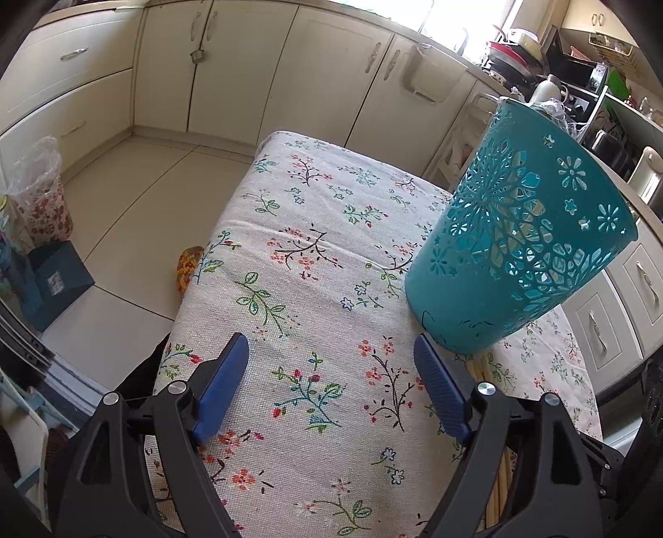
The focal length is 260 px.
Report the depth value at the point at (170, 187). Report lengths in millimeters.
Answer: That's 777 mm.
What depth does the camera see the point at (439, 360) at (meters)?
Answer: Maybe 0.09 m.
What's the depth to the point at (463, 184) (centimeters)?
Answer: Around 14 cm.
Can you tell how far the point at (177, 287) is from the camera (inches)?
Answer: Somewhere near 22 in.
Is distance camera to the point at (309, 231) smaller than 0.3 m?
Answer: yes
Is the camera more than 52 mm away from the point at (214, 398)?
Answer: yes
